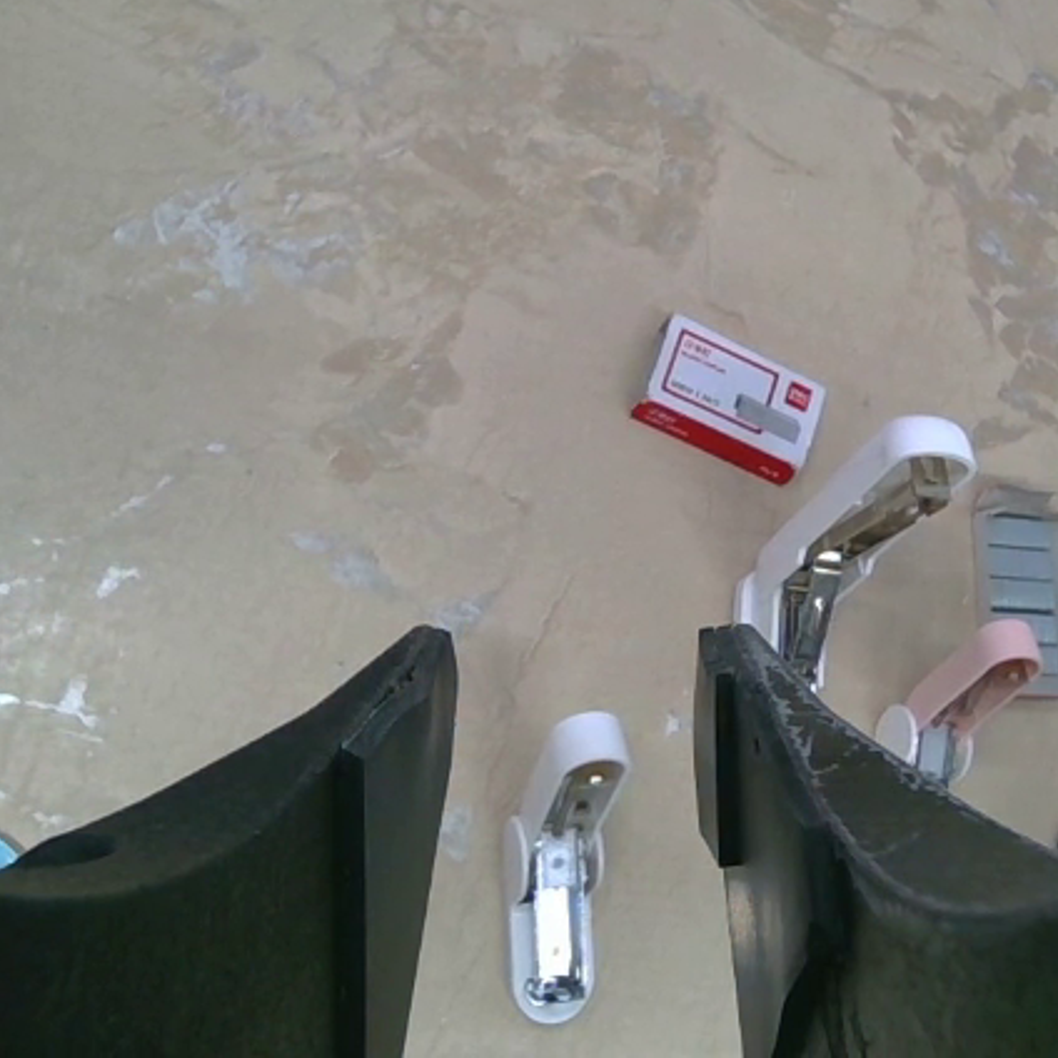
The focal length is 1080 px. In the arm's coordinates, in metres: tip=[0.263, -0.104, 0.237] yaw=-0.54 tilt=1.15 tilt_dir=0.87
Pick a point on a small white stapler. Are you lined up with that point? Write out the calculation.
Small white stapler: at (580, 772)
Spot straight below the gripper: (384, 727)
Error right in the image ≈ 0.047 m
Error up in the image ≈ -0.015 m
Image right, in the arm's axes = (cos(yaw), sin(yaw)) = (cos(-0.54), sin(-0.54)) = (0.858, -0.514)
Image up, in the arm's axes = (-sin(yaw), cos(yaw)) = (0.514, 0.858)
Move = error right × image right + error up × image up = 0.047 × (0.858, -0.514) + (-0.015) × (0.514, 0.858) = (0.033, -0.037) m
Target = tip + move = (0.263, -0.104) + (0.033, -0.037) = (0.296, -0.141) m
Length of the move = √(0.033² + (-0.037)²) = 0.050 m
Lined up (within 0.02 m)? 0.050 ≥ 0.02, so no
